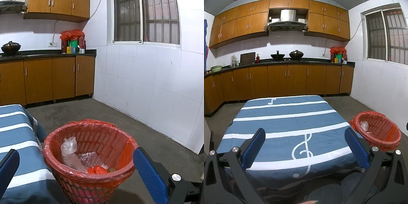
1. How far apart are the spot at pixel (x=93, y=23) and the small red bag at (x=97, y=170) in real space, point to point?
approximately 2.36 meters
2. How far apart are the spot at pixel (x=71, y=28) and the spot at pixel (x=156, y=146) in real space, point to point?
approximately 2.45 meters
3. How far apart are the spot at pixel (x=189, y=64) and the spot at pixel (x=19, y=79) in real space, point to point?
approximately 2.03 meters
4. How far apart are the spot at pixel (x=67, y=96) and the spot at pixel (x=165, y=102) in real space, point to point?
approximately 1.46 meters
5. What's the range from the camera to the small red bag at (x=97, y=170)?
approximately 0.41 meters
